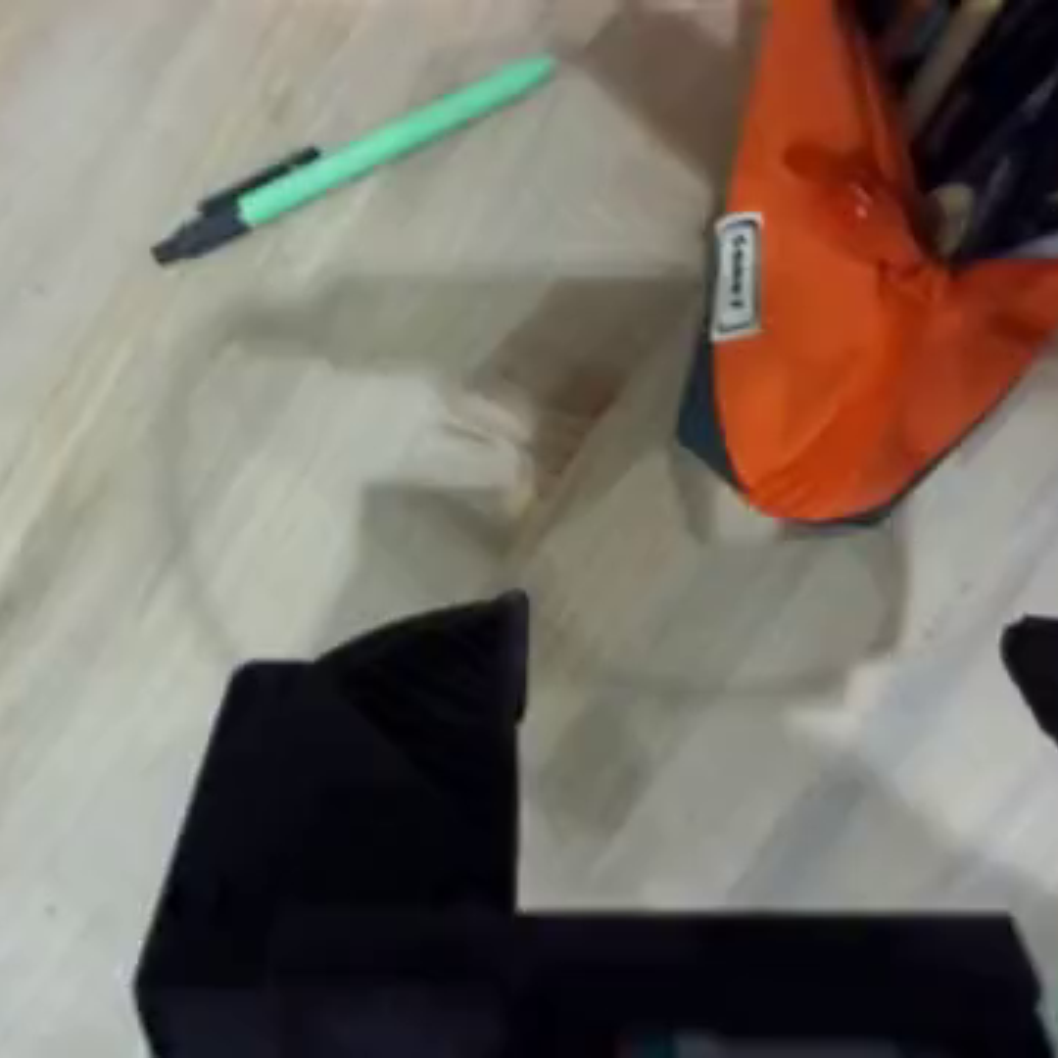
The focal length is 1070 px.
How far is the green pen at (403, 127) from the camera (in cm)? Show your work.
True span ≈ 14.5 cm
Edges: (153, 253), (547, 55)
Span in pixels = √((547 - 153)² + (253 - 55)²) = 441 px
Distance from the camera = focal length · true span / span in pixels = 1070 · 14.5 / 441 = 35.2 cm
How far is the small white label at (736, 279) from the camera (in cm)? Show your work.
True span ≈ 3.6 cm
Edges: (736, 216), (736, 336)
Span in pixels = 336 - 216 = 120 px
Distance from the camera = focal length · true span / span in pixels = 1070 · 3.6 / 120 = 32.1 cm
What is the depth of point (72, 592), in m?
0.374
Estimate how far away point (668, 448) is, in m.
0.370
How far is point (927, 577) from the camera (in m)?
0.377
